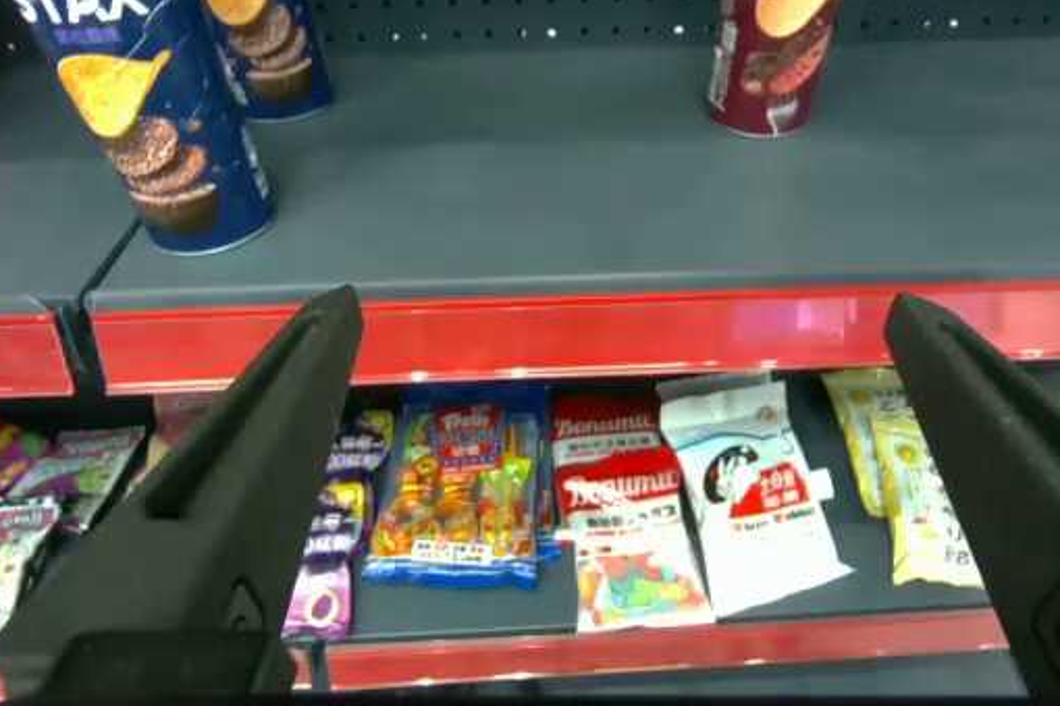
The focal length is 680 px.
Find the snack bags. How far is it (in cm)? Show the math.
Position in the image: (599, 509)
Endpoints: (622, 450), (646, 625)
Span in the image = √((646 − 622)² + (625 − 450)²) = 177 px
True span ≈ 17.0 cm
Distance = focal length × true span ÷ span in the image = 680 × 17.0 ÷ 177 = 65.3 cm
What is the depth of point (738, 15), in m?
0.40
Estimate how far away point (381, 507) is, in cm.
68.1
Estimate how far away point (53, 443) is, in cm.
78.0
